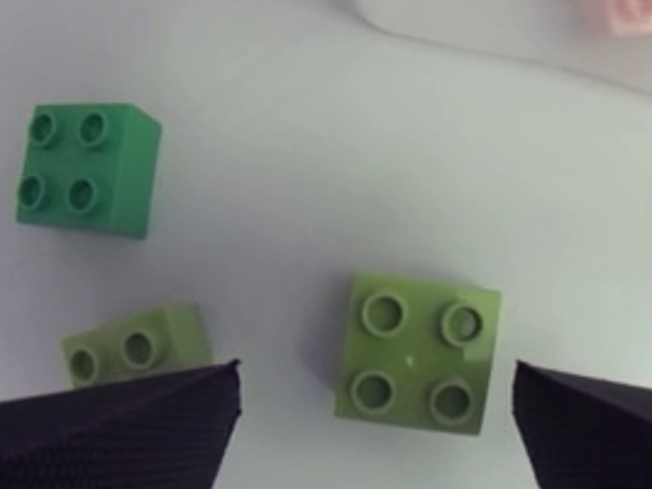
Operator: I need the actual distance from point x=245, y=358 to the lime square brick @ x=418, y=350, not the on-screen one. I need it in cm.
Robot: Around 4.7 centimetres.
Operator: The lime square brick @ x=418, y=350 is how far from the camera, in cm?
Robot: Around 11.1 centimetres.
Operator: how far away is the dark green square brick @ x=89, y=169 from the camera in this shot
I need it in cm.
Robot: About 12.6 centimetres.
Operator: Find the depth of the small lime brick @ x=135, y=345. I need it in cm.
Robot: The camera is 12.2 centimetres from the small lime brick @ x=135, y=345.
Operator: Find the distance between point x=335, y=319 and the camera. I need it in cm.
Robot: Looks like 13.4 centimetres.
Operator: What's the z-distance of point x=614, y=365 from the camera, in cm?
Robot: I'd estimate 12.3 centimetres.
